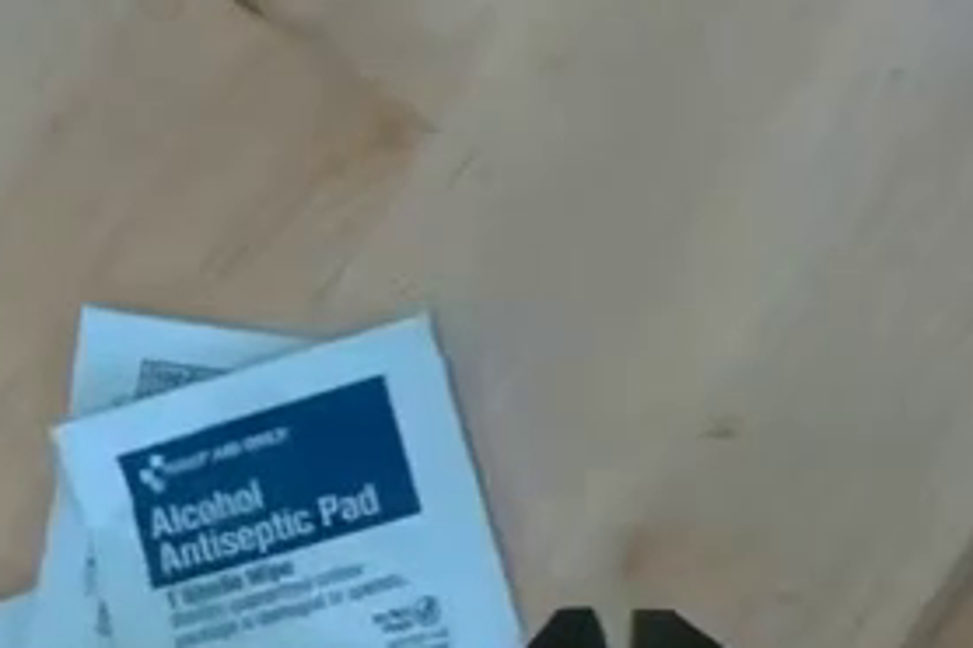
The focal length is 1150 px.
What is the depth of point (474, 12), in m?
0.15
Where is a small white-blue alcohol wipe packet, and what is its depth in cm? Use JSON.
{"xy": [306, 593], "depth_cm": 14.8}
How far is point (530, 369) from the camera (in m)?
0.15
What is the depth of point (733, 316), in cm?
14.8
